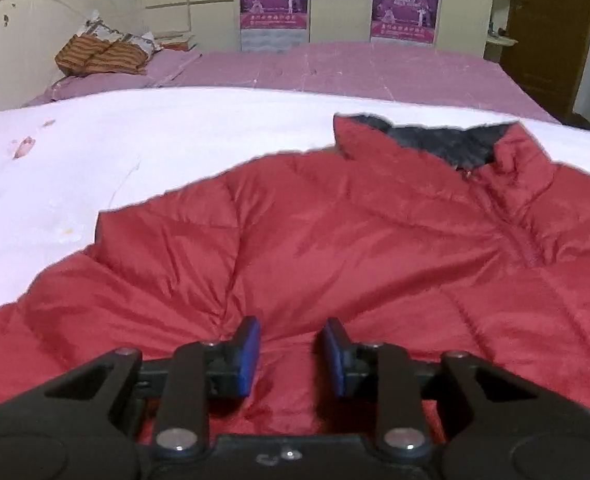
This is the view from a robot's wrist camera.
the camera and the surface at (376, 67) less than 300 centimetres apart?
Yes
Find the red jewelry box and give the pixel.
Not in frame
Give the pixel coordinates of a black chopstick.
Not in the image
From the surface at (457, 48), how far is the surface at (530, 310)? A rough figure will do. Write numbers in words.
Two hundred thirty-two centimetres
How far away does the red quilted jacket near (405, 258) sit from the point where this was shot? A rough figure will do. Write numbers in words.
Eighteen centimetres
